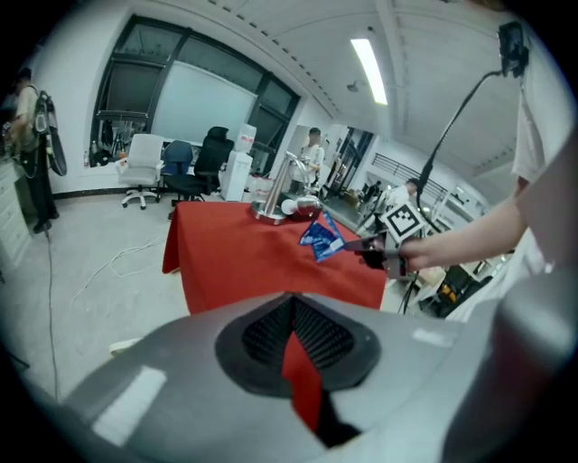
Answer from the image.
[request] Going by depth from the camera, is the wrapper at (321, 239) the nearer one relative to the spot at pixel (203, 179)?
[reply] yep
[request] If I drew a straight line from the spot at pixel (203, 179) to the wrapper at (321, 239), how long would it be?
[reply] 5.7 feet
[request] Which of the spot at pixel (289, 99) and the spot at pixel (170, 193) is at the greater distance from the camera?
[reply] the spot at pixel (289, 99)
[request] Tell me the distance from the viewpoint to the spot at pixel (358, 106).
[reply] 7.8 feet
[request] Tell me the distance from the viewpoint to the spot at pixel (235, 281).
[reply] 0.8 feet
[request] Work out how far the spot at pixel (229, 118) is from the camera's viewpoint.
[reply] 6.6 feet
